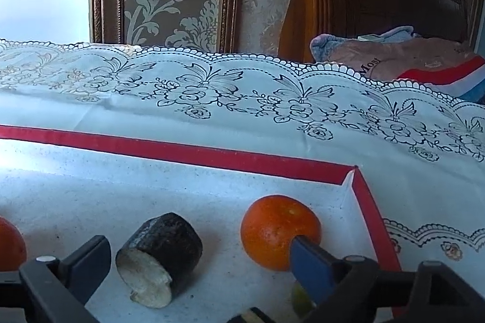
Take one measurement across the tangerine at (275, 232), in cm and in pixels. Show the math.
Actual span ≈ 4.1 cm
Edges: (248, 256), (306, 206)
Span in the image = sqrt((306 - 248)^2 + (256 - 206)^2) = 77 px
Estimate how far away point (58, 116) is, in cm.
33.1
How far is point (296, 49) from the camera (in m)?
1.089
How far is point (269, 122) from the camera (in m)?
0.345
